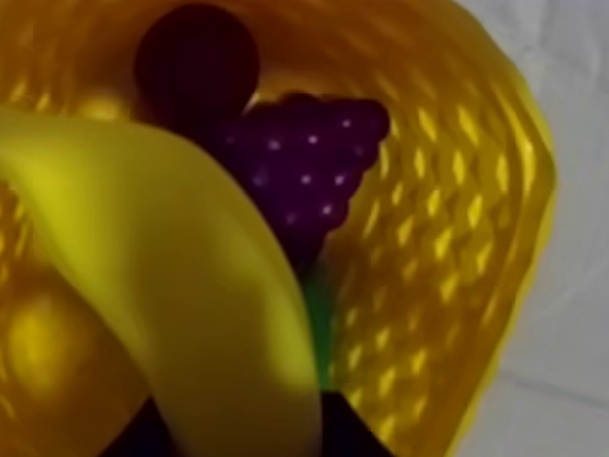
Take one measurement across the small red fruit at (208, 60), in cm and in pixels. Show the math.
True span ≈ 4.3 cm
Edges: (136, 81), (257, 47)
Apparent span = √((257 - 136)² + (81 - 47)²) = 126 px
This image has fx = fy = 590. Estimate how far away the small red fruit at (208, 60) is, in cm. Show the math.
Distance from the camera = focal length · true span / apparent span = 590 · 4.3 / 126 = 20.1 cm
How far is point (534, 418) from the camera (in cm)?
30.8
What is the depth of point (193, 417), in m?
0.105
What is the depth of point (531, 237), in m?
0.170
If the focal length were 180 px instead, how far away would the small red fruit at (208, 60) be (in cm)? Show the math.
Distance from the camera = focal length · true span / apparent span = 180 · 4.3 / 126 = 6.1 cm
